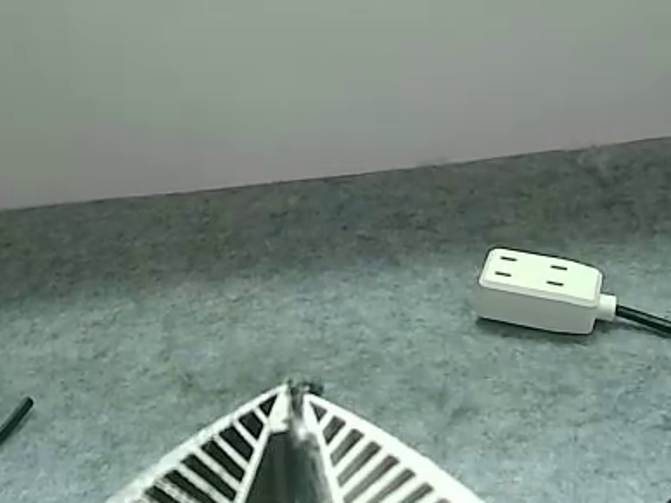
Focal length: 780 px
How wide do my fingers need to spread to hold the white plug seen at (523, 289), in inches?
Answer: 1.3 inches
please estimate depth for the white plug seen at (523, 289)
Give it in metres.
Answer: 0.325 metres
